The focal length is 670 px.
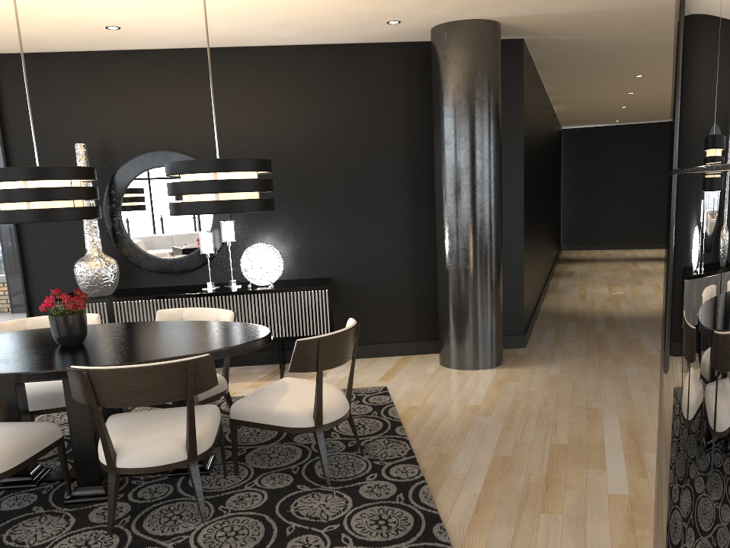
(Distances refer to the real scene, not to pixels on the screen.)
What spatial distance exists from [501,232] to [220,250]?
2436mm

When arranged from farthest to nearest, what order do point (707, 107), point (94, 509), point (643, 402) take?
point (643, 402) → point (94, 509) → point (707, 107)

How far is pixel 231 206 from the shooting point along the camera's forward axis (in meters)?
3.32

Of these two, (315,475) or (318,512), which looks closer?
(318,512)

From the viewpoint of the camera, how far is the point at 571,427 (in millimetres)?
4098

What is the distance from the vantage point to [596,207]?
15.4 meters

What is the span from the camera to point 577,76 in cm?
820

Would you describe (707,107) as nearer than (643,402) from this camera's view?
Yes

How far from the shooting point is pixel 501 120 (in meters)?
5.51

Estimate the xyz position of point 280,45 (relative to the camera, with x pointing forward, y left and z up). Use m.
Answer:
(5.84, 0.71, 1.91)

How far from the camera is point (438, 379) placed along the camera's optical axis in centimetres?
535

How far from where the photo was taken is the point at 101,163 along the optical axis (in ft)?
19.1

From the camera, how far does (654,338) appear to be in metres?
6.39

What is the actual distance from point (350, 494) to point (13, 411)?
1851 mm

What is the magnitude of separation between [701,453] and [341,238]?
17.5ft

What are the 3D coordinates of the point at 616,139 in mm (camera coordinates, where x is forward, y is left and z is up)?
(15103, -5545, 2961)

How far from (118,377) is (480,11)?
12.2ft

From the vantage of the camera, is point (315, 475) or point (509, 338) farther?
point (509, 338)

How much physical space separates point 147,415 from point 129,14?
2857 millimetres

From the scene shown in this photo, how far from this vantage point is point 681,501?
33.1 inches

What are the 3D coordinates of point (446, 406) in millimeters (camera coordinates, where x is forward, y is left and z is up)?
(4636, -573, -926)

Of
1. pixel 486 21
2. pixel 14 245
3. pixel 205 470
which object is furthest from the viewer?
pixel 14 245

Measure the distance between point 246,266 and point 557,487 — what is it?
3.13 m
